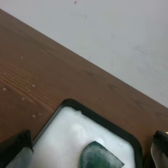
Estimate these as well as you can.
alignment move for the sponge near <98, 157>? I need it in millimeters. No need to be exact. 10 to the right, 145 down
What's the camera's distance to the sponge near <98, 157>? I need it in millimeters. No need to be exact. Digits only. 247
